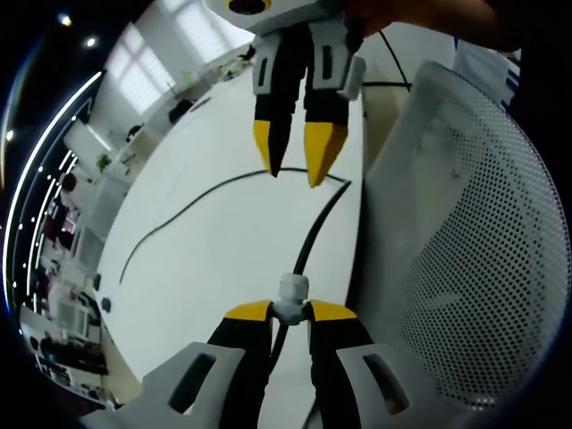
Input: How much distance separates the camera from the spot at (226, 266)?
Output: 12.8in
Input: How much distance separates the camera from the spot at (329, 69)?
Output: 3.4in
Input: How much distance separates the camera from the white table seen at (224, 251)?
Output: 13.6in
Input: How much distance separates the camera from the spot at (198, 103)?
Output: 41.3in
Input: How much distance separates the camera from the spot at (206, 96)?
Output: 42.3in
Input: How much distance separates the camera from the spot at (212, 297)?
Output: 12.0in
